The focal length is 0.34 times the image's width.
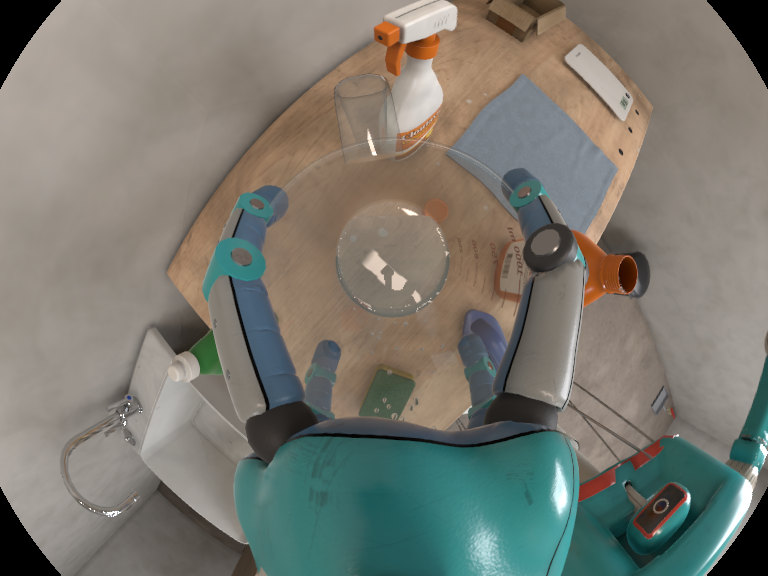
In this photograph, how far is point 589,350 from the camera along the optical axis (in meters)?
1.304

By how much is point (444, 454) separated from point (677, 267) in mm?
1746

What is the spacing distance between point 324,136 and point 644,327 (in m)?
2.390

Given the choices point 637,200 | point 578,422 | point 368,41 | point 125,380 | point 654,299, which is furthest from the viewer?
point 578,422

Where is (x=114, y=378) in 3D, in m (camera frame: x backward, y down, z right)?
(-0.378, 0.231, -0.689)

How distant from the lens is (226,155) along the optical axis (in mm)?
357

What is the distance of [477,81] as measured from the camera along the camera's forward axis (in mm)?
374

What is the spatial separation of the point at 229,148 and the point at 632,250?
1890 millimetres

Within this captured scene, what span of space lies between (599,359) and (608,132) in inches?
62.26

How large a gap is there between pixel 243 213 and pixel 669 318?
88.02 inches

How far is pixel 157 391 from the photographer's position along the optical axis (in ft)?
1.475

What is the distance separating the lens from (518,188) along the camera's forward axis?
0.258 ft

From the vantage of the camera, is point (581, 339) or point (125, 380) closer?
point (125, 380)

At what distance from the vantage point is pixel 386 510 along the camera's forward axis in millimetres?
23

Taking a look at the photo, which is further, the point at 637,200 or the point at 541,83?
the point at 637,200

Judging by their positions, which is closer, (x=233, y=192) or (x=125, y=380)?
(x=233, y=192)

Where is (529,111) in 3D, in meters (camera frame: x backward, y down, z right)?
(-0.374, -0.347, 0.286)

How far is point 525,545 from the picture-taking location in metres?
0.020

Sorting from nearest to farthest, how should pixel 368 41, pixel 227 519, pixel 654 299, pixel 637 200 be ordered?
1. pixel 368 41
2. pixel 227 519
3. pixel 637 200
4. pixel 654 299

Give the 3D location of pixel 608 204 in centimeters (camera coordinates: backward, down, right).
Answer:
(-38.8, -17.7, 47.7)

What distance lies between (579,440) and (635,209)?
1.668 metres

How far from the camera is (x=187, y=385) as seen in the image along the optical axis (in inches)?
22.70

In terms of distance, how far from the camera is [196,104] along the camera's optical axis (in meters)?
0.224
